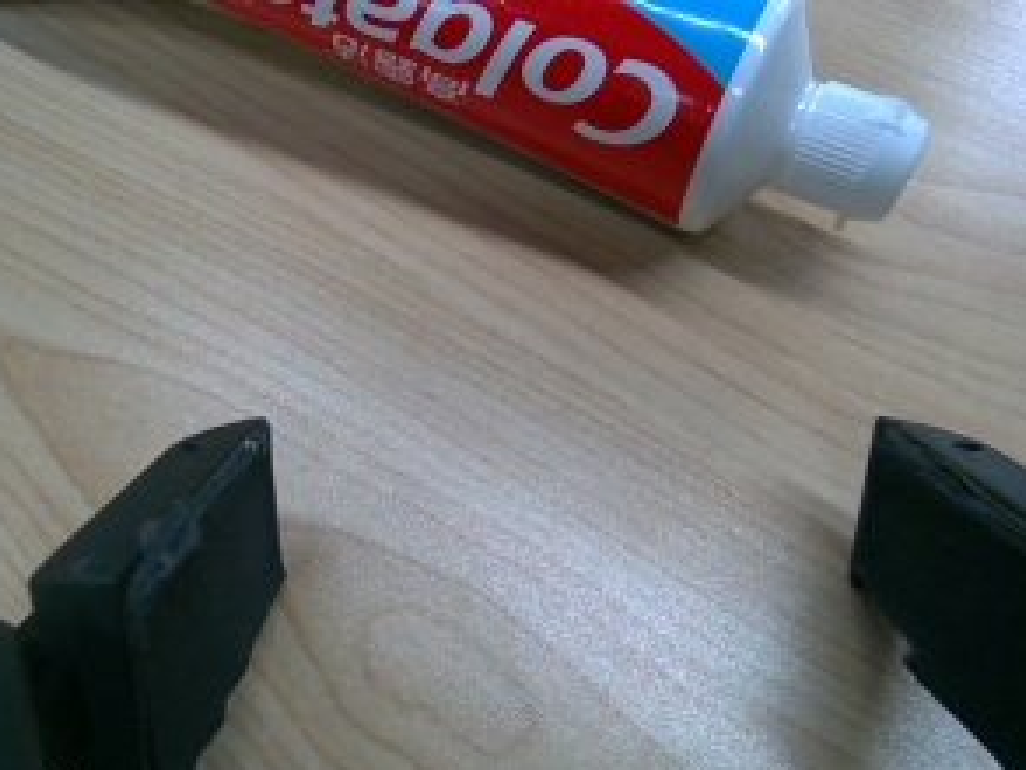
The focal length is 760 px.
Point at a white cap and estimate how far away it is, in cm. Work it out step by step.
Position in the image: (859, 138)
Endpoints: (791, 132), (907, 171)
Size in pixels = √((907 − 791)² + (171 − 132)²) = 122 px
Physical size ≈ 1.7 cm
Distance from the camera = focal length × physical size ÷ size in pixels = 760 × 1.7 ÷ 122 = 10.6 cm
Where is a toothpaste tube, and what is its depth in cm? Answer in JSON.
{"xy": [656, 96], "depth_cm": 10.6}
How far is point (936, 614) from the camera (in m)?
0.075
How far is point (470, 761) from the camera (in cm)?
9.3
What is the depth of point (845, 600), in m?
0.102
